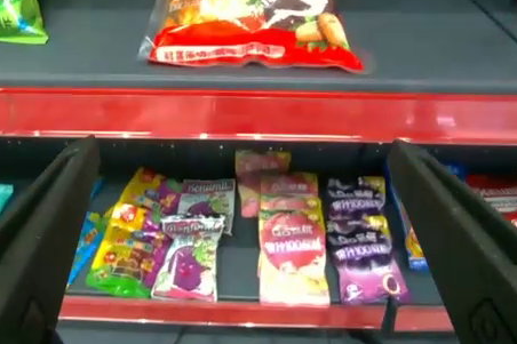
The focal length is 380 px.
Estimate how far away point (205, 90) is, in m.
0.293
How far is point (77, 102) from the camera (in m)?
0.299
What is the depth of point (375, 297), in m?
0.596
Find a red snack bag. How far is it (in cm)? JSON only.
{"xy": [253, 6], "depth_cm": 29.8}
